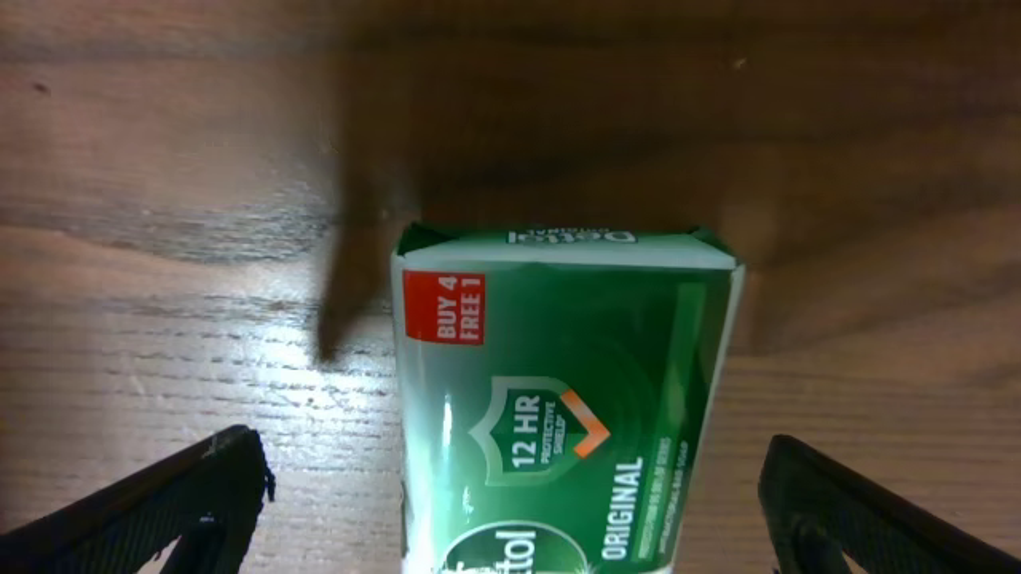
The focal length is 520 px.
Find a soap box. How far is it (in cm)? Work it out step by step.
Pixel: (562, 324)
Edges: (402, 399), (712, 399)
Size in pixels = 712 − 402 = 310 px
Actual size ≈ 5.2 cm
Distance = focal length × actual size ÷ size in pixels = 520 × 5.2 ÷ 310 = 8.7 cm
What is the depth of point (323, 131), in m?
0.094
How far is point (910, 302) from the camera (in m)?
0.109
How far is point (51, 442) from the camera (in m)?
0.119
